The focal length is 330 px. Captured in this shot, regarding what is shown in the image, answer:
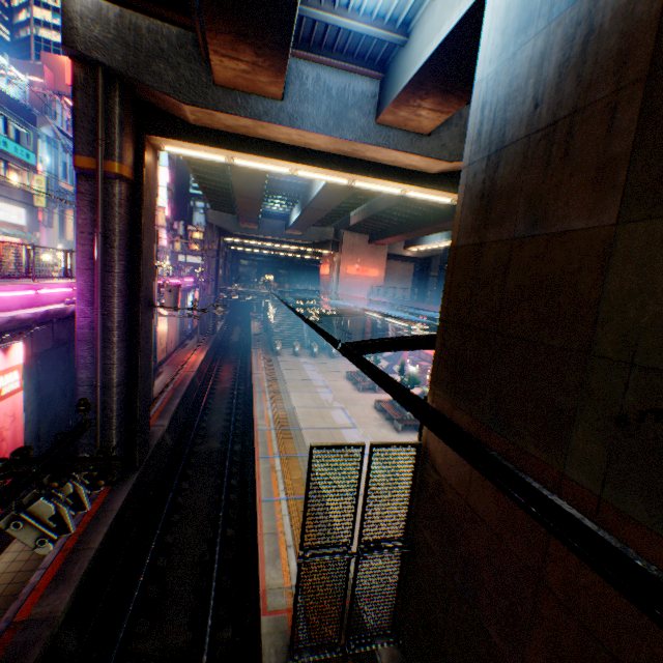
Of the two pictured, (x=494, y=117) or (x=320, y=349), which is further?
(x=320, y=349)

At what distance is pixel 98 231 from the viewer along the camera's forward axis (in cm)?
1052

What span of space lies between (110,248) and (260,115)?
6612 millimetres

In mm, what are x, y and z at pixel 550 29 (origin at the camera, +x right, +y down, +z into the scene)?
(3119, -4298, 4719)

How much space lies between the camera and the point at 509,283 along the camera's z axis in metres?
5.16

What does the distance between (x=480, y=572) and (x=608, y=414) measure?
11.5 feet

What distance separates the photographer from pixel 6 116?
23.6 m

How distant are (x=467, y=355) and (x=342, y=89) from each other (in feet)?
34.1

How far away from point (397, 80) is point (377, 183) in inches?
164

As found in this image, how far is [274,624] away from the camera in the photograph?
7.85 metres

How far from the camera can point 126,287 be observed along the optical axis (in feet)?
38.1

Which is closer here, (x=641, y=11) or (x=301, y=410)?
(x=641, y=11)

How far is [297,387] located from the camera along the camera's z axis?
25156 millimetres

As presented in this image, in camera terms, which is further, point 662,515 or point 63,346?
point 63,346

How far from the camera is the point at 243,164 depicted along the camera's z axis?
42.3 feet

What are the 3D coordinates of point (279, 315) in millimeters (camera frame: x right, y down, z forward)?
(-6904, -2119, 43750)

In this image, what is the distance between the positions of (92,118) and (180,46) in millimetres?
3493

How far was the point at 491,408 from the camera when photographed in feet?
17.5

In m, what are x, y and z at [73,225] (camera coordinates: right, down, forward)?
(-27.14, -11.15, 34.81)

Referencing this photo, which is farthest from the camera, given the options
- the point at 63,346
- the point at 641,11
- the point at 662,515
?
the point at 63,346

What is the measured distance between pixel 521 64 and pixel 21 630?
14.5 metres

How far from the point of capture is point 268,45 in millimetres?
8453

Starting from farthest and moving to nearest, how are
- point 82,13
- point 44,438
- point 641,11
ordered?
point 44,438, point 82,13, point 641,11
